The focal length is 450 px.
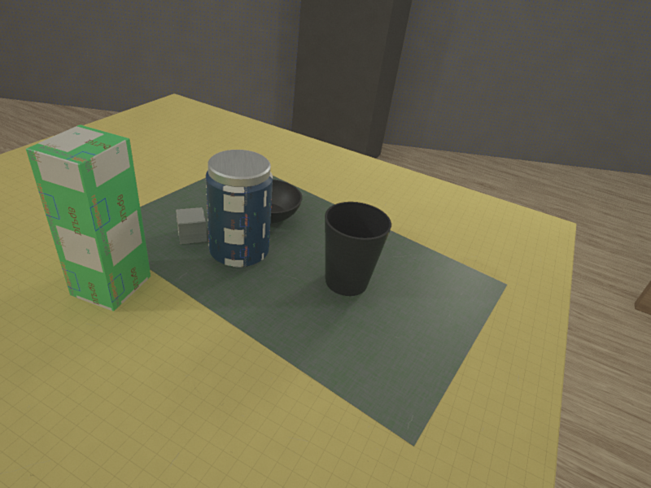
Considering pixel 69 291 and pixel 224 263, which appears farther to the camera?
pixel 224 263

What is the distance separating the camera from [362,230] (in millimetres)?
650

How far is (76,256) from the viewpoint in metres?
0.53

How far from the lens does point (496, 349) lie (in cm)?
59.1

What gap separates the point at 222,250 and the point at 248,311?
0.10m

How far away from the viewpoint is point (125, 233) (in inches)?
21.43

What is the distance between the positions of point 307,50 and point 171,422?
7.617 feet

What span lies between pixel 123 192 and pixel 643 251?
2585mm

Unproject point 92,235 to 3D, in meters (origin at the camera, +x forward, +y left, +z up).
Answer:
(0.498, 0.257, 0.009)

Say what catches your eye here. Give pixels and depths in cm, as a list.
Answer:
- jar [238, 206]: 59.2 cm
- box [93, 213]: 48.2 cm
- cube [191, 225]: 67.2 cm
- cup [352, 252]: 57.9 cm

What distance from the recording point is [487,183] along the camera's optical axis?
2732 millimetres

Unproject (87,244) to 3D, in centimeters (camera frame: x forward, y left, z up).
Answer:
(51.0, 26.9, 0.0)

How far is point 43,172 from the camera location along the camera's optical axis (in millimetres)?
469

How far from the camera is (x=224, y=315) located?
582 mm

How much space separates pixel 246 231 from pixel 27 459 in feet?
1.12

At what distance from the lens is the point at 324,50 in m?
2.39

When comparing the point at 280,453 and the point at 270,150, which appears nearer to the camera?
the point at 280,453

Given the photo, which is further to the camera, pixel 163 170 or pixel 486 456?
pixel 163 170
